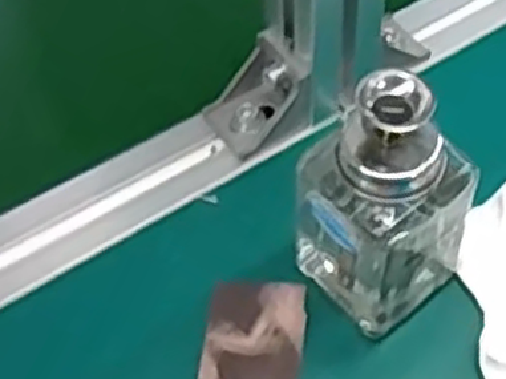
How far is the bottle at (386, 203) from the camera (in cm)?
37.1
